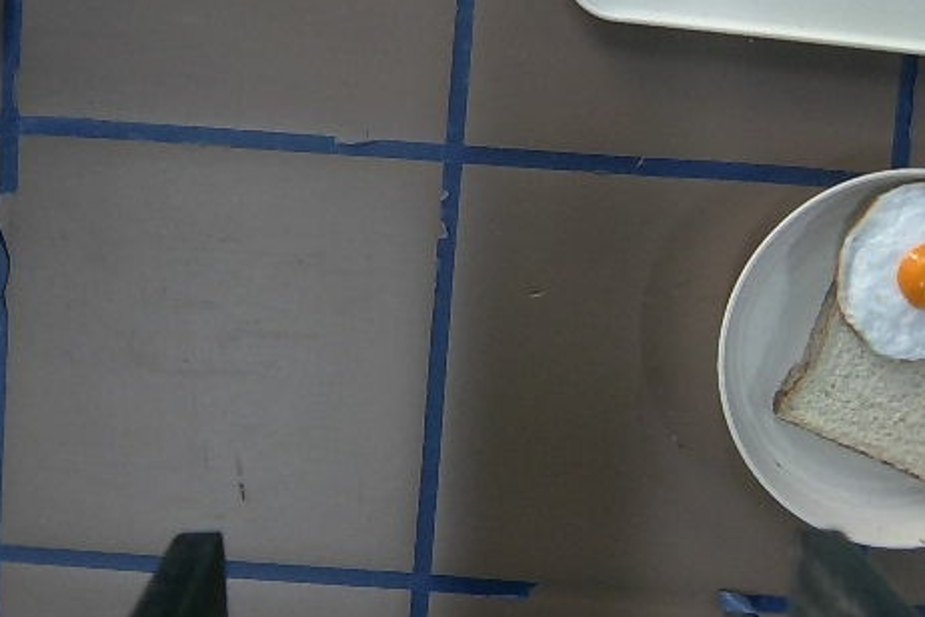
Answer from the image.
Q: Looking down the gripper's axis, how far ahead of the tips is the bread (centimeters)? A rough figure will do. Format: JSON
A: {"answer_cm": 32}
Q: Looking down the gripper's axis, how far ahead of the tips is the plate at (833, 487) (centimeters)? A rough figure will do. Format: JSON
A: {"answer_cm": 33}
Q: What side-to-side motion aligns the claw with the bread (centimeters)? A rough figure will do. Format: JSON Count left as positive.
A: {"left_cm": -25}
Q: Can you see if the plate at (833, 487) is left of the fingertips? Format: JSON
A: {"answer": false}
